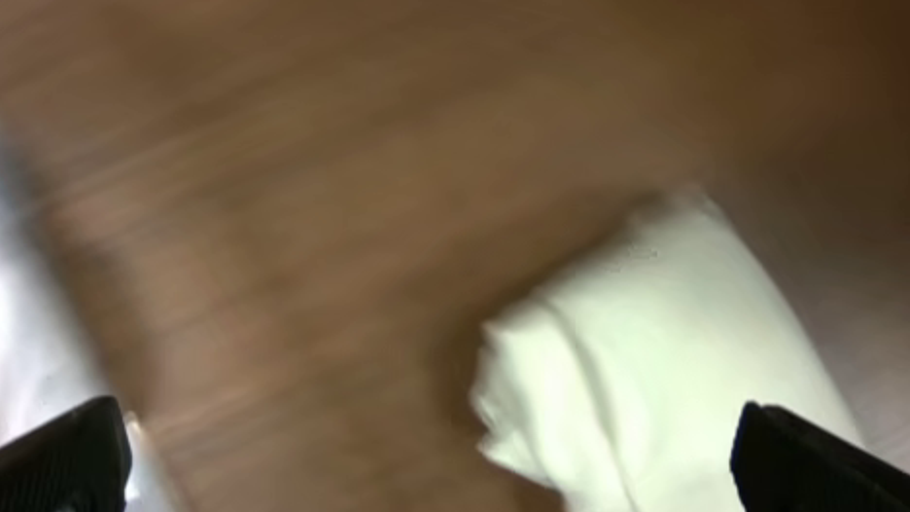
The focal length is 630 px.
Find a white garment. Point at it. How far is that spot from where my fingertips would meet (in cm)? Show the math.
Where the fingertips would meet: pixel (444, 430), depth ≈ 9.5 cm
White garment: pixel (630, 359), depth ≈ 30.8 cm
Ahead = object depth - fingertip depth = 30.8 - 9.5 = 21.3 cm
Right of the fingertips ≈ 9.1 cm
Down from the fingertips ≈ 4.4 cm
Distance = √(ahead² + right² + down²) = √(21.3² + 9.1² + 4.4²) = 23.6 cm
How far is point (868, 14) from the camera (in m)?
0.367
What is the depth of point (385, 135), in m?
0.353
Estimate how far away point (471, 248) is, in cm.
34.8
